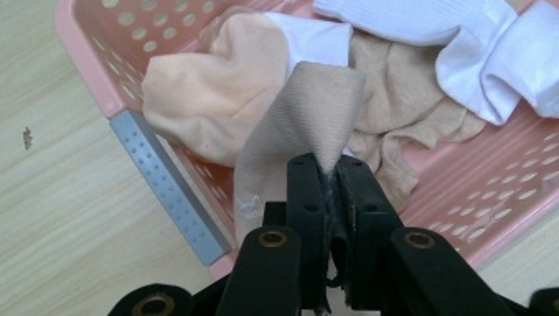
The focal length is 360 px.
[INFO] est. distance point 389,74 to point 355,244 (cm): 16.6
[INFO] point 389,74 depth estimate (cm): 22.0
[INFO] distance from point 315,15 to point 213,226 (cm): 16.7
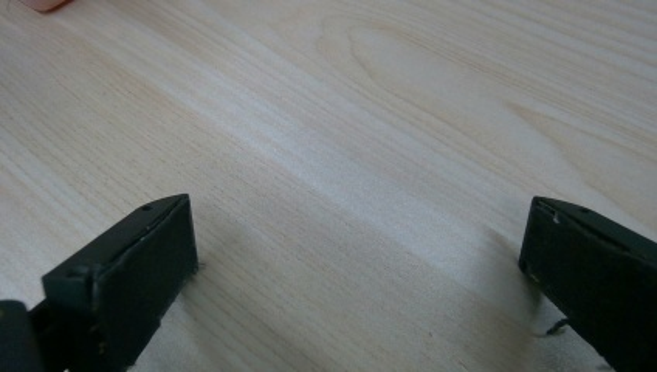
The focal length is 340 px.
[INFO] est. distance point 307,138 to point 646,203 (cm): 11.6
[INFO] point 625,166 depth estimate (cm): 11.7
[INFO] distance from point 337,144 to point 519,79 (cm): 7.9
